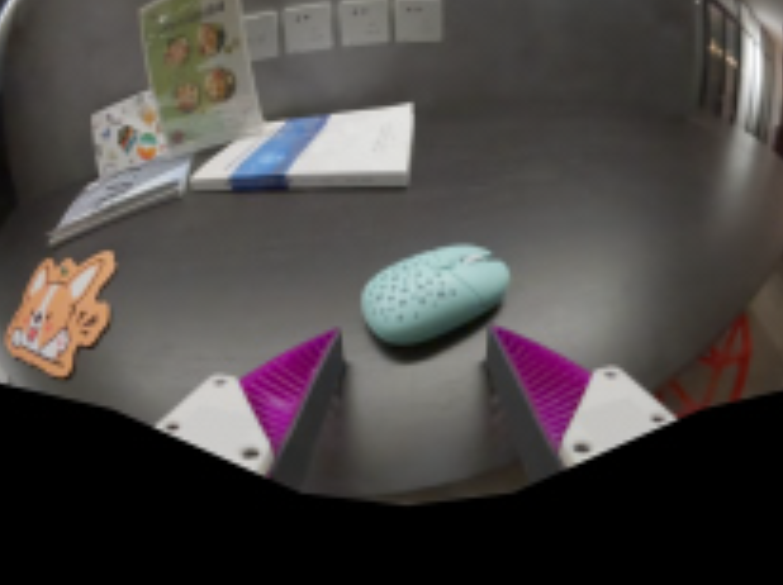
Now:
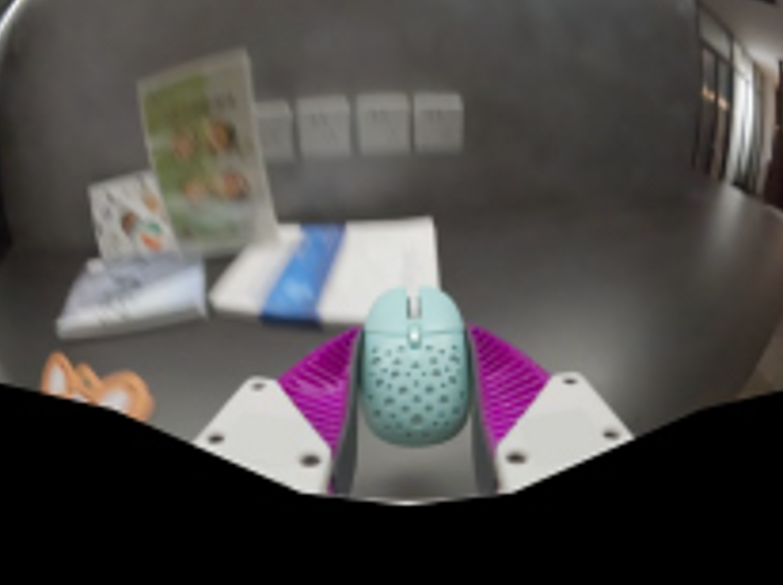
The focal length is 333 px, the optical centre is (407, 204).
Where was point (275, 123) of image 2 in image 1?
[262, 22]
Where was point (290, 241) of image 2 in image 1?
[272, 128]
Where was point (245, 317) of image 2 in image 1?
[217, 185]
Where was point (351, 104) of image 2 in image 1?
[333, 3]
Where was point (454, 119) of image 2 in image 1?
[434, 15]
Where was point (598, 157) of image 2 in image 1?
[588, 63]
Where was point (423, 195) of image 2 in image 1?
[407, 89]
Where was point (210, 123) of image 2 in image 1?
[202, 28]
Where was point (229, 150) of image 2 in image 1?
[219, 49]
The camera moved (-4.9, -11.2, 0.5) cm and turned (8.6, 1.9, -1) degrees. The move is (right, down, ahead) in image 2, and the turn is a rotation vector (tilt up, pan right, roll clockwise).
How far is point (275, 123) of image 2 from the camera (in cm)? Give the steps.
Same point in image 1: (262, 22)
Lens distortion: too large to triangulate
Estimated depth ≈ 52.8 cm
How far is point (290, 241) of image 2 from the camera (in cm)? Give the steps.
Same point in image 1: (272, 128)
Lens distortion: too large to triangulate
Estimated depth ≈ 51.8 cm
